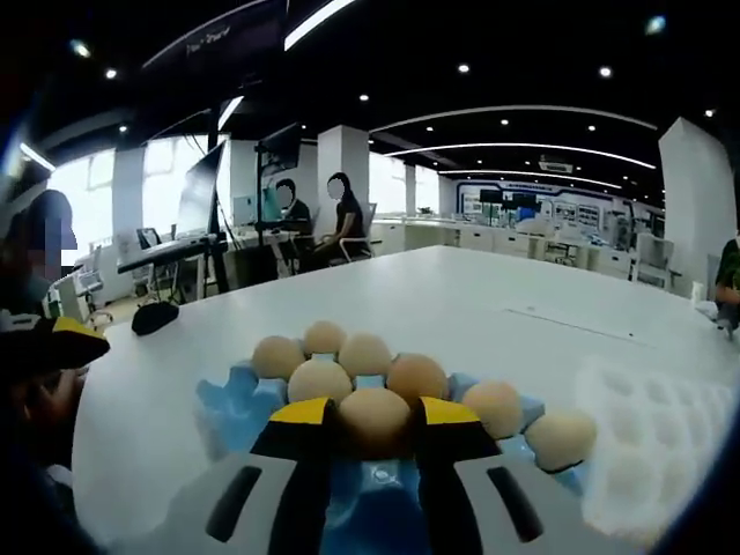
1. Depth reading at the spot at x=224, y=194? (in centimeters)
The image puts the spot at x=224, y=194 at a depth of 371 centimeters.
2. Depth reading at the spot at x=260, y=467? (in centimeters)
The image puts the spot at x=260, y=467 at a depth of 5 centimeters.
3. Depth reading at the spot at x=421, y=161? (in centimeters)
The image puts the spot at x=421, y=161 at a depth of 572 centimeters.
